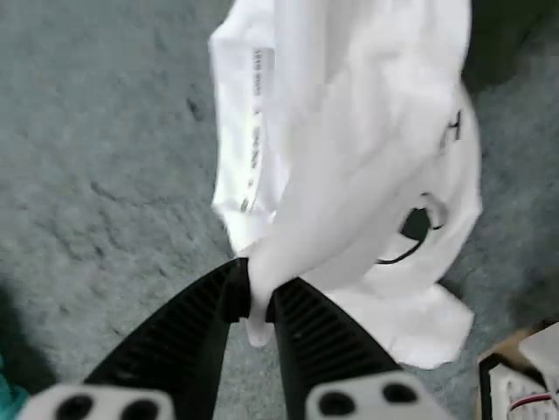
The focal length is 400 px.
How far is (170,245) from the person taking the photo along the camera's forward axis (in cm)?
30.4

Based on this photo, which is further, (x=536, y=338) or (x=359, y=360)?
(x=536, y=338)

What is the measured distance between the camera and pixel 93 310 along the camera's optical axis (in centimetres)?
31.1

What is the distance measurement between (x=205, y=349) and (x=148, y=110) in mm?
248

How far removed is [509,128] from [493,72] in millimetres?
41

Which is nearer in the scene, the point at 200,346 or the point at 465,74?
the point at 200,346

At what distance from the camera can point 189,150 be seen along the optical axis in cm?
30.1

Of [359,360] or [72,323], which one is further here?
[72,323]

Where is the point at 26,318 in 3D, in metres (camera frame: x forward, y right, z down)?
(0.316, -0.192, 0.089)

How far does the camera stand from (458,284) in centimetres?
28.4

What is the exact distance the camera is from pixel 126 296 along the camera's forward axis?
30.8 centimetres

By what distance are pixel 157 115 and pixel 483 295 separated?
0.271 m

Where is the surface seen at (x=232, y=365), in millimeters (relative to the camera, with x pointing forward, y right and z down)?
(299, -26, 118)

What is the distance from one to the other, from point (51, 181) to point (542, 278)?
370 mm

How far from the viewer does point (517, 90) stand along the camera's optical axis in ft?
0.912

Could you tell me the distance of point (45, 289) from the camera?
315 mm

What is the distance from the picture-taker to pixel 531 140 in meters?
0.279

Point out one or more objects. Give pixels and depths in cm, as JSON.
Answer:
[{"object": "table", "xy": [96, 175], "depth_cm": 30.8}]
